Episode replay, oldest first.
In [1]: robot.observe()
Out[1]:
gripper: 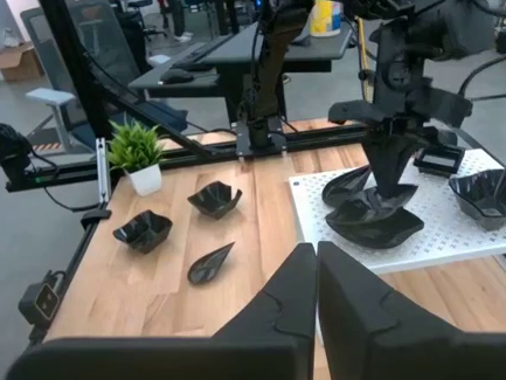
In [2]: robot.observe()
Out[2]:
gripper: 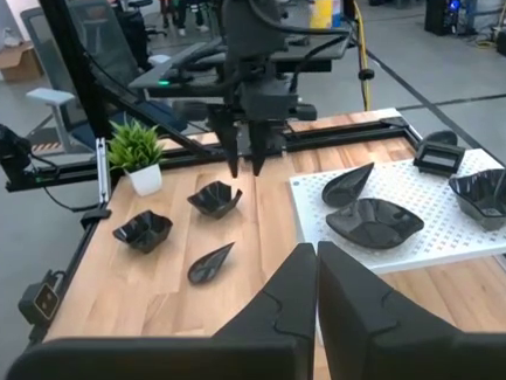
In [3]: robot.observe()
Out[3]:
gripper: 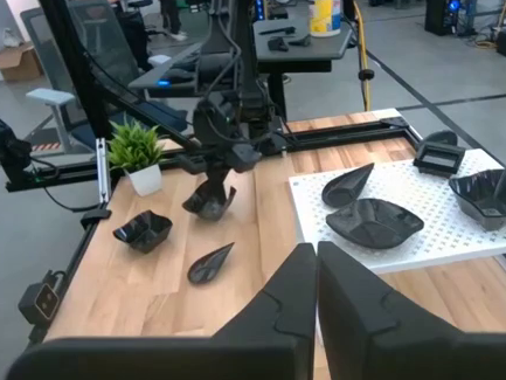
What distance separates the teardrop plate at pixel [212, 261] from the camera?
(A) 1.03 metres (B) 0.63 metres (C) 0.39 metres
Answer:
(B)
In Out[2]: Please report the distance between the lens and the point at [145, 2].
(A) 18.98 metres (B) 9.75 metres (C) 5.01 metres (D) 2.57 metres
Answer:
(C)
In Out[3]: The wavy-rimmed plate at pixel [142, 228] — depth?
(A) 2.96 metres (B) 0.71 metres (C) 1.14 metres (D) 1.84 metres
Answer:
(B)
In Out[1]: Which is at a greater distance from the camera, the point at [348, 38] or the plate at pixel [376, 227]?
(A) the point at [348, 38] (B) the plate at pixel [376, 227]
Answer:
(A)
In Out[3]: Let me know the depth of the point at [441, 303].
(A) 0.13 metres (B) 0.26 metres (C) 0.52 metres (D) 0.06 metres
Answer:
(C)
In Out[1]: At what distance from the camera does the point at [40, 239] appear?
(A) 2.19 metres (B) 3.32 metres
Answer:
(A)
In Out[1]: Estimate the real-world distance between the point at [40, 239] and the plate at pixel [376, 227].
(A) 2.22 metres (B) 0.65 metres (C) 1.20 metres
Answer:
(A)
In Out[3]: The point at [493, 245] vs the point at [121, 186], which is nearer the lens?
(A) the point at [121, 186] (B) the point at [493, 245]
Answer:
(B)
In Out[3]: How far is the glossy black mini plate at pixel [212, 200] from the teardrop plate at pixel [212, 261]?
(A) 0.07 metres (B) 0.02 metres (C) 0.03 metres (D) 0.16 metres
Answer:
(D)
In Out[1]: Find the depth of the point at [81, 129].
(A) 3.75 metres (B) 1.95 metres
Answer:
(B)
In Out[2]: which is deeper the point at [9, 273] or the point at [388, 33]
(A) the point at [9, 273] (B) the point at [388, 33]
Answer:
(B)
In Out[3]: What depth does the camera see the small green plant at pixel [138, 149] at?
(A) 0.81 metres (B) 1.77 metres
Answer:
(A)
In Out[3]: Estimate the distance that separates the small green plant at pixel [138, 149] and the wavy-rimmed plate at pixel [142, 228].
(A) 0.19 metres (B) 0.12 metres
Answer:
(A)
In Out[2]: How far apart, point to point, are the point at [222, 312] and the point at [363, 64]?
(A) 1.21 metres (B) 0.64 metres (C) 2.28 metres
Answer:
(A)
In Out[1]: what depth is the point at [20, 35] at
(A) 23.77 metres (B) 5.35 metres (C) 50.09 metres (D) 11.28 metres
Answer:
(B)
